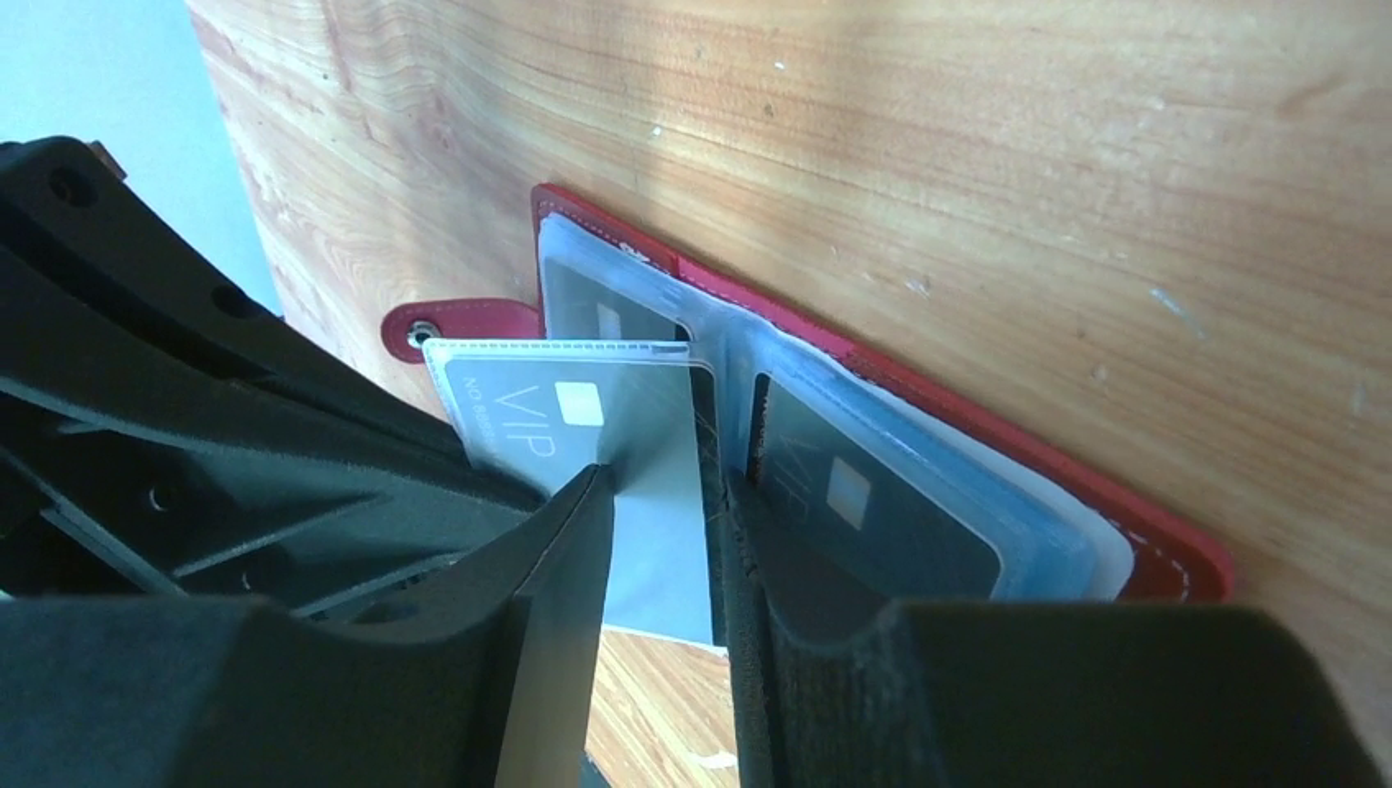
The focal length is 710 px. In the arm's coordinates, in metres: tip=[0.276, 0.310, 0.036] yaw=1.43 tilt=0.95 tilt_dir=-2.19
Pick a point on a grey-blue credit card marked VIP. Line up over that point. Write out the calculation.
Grey-blue credit card marked VIP: at (558, 406)
Going straight down, the gripper lands at: (661, 482)
Error right in the picture ≈ -0.013 m
Error up in the picture ≈ 0.018 m
Picture right, in the arm's axes = (cos(yaw), sin(yaw)) = (cos(1.43), sin(1.43)) = (0.140, 0.990)
Picture up, in the arm's axes = (-sin(yaw), cos(yaw)) = (-0.990, 0.140)
Move = error right × picture right + error up × picture up = -0.013 × (0.140, 0.990) + 0.018 × (-0.990, 0.140) = (-0.020, -0.010) m
Target = tip + move = (0.276, 0.310) + (-0.020, -0.010) = (0.256, 0.300) m
Length of the move = √((-0.020)² + (-0.010)²) = 0.022 m
Lined up already (within 0.02 m)? 0.022 ≥ 0.02, so no
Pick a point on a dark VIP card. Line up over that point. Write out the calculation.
Dark VIP card: at (837, 496)
Going straight down, the gripper lands at: (661, 482)
Error right in the picture ≈ 0.039 m
Error up in the picture ≈ 0.016 m
Picture right, in the arm's axes = (cos(yaw), sin(yaw)) = (cos(1.43), sin(1.43)) = (0.140, 0.990)
Picture up, in the arm's axes = (-sin(yaw), cos(yaw)) = (-0.990, 0.140)
Move = error right × picture right + error up × picture up = 0.039 × (0.140, 0.990) + 0.016 × (-0.990, 0.140) = (-0.010, 0.041) m
Target = tip + move = (0.276, 0.310) + (-0.010, 0.041) = (0.266, 0.351) m
Length of the move = √((-0.010)² + 0.041²) = 0.042 m
Lined up already (within 0.02 m)? 0.042 ≥ 0.02, so no
